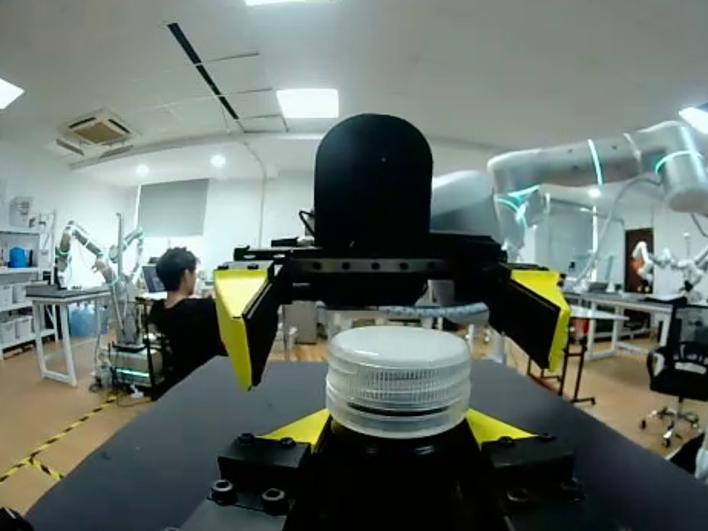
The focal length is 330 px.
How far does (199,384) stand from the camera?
522 mm

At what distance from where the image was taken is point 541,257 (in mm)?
4708

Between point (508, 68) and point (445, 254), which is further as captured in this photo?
point (508, 68)

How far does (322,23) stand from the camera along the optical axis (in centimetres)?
171.7

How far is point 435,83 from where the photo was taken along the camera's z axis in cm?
241.9

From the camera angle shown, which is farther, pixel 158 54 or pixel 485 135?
pixel 485 135

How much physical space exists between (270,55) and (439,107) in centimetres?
167.5

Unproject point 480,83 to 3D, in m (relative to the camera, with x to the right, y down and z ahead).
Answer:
(1.019, -1.571, 2.291)

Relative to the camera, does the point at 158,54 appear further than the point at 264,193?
No

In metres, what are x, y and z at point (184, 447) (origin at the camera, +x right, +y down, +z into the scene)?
(-0.214, 0.215, 0.312)

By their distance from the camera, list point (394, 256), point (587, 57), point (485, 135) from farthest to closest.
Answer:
point (485, 135), point (587, 57), point (394, 256)

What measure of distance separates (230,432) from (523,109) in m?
3.324

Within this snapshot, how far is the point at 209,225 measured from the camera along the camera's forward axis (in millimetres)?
4931

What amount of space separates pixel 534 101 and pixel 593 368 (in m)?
3.853

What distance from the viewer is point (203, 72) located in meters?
2.185

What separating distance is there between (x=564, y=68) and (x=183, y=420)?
2.876m

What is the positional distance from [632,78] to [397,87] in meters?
2.050

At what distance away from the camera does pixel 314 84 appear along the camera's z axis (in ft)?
8.412

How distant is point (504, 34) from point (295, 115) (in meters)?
2.155

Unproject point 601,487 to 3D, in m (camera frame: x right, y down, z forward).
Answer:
(0.252, 0.232, 0.203)

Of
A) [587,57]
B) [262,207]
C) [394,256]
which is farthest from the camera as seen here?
[262,207]

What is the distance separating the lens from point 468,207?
0.348 metres

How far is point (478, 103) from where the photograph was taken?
2644mm
